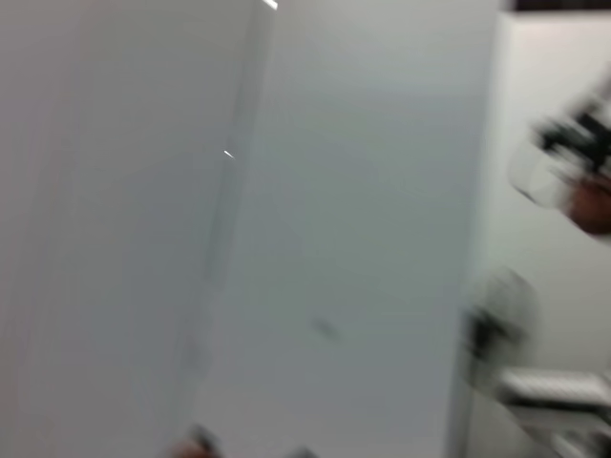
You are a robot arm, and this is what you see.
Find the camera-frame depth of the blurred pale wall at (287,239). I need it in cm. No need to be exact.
Approx. 88 cm.
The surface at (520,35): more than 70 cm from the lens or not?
Yes.
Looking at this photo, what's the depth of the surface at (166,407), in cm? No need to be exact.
Approx. 88 cm.
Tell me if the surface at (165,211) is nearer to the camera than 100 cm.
Yes.
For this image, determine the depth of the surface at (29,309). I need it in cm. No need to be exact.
Approx. 62 cm.
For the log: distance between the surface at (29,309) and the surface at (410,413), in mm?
Approx. 504 mm.
